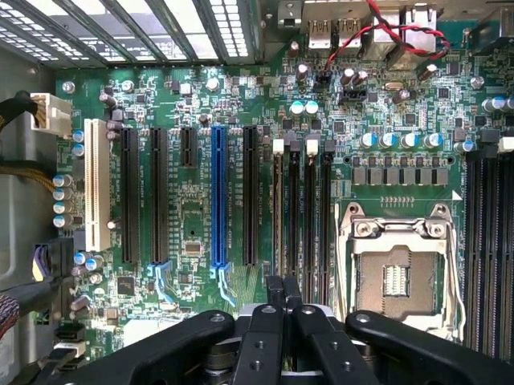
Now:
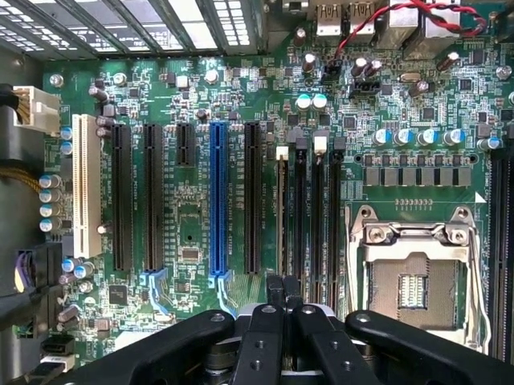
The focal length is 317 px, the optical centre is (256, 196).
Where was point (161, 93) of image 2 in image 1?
[165, 99]
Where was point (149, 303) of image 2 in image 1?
[155, 293]
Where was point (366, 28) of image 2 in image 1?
[354, 42]
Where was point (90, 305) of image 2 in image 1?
[99, 295]
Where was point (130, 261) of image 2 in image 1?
[137, 255]
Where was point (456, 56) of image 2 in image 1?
[434, 68]
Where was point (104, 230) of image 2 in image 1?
[113, 225]
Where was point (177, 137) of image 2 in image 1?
[180, 140]
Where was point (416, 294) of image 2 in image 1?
[399, 283]
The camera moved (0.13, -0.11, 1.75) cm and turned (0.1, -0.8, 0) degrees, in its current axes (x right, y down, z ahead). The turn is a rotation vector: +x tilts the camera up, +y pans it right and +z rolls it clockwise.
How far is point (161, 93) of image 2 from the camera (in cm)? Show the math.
In image 1: (165, 99)
Lens distortion: small
Without the rotation = (165, 99) rotated by (-0.1, 0.8, 0) degrees = (170, 100)
Disparity in x = 170 − 161 = 9 px, too small to triangulate
Depth ≈ 19.6 cm
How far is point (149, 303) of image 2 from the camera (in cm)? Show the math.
In image 1: (155, 293)
Lens distortion: small
Without the rotation = (155, 293) rotated by (-0.1, 0.8, 0) degrees = (160, 293)
Disparity in x = 160 − 149 = 11 px
Pixels from centre = 160 − 256 = -96 px
Depth = (focal length × move right − pixels from centre × move ahead) ÷ disparity = (317 × 0.13 − (-96) × 1.75) ÷ 11 = (41.21 − (-168)) ÷ 11 = 209.21 ÷ 11 = 19.0 cm
